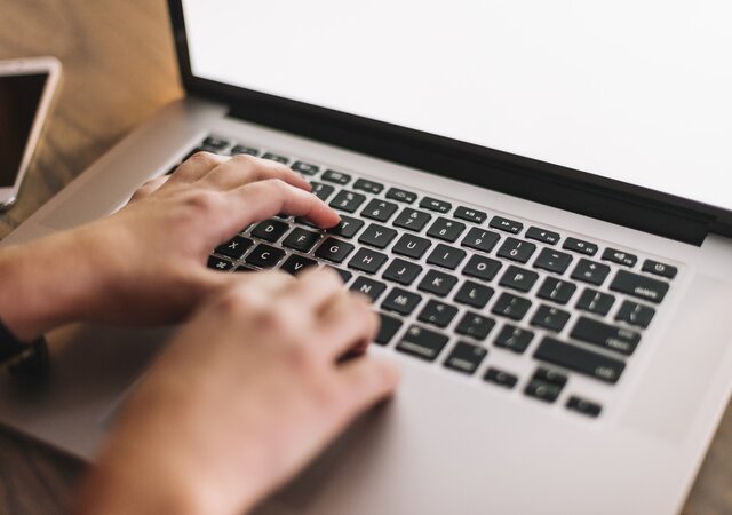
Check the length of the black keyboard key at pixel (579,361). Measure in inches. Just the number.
1.5
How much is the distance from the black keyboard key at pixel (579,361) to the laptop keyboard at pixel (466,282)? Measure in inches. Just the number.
2.9
